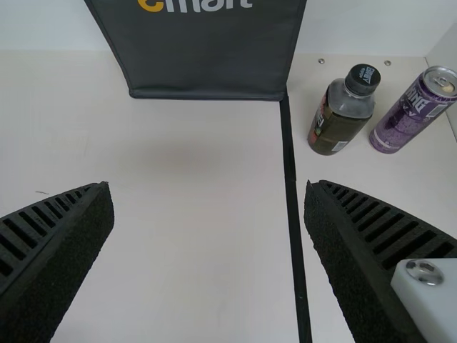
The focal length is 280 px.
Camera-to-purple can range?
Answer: The depth is 36.7 cm.
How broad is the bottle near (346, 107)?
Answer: Approximately 6.9 cm.
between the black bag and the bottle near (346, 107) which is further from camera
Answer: The black bag, it's more distant.
